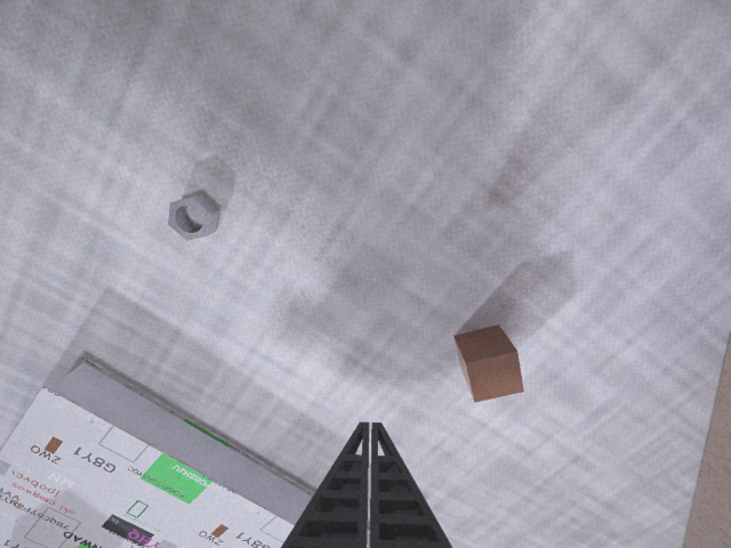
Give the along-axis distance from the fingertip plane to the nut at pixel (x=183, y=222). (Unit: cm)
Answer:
Approximately 3.0 cm.
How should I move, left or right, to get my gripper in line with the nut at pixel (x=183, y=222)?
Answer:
Looks like left.
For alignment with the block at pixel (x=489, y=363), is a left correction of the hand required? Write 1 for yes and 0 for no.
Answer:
0
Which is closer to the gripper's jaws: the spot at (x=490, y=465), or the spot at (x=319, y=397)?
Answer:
It's the spot at (x=319, y=397) that's closer.
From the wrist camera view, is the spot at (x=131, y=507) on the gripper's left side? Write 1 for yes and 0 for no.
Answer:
1
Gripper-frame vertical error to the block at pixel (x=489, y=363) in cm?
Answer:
About 1.1 cm up.
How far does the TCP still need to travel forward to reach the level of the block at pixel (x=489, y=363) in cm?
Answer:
Estimated 1.9 cm.
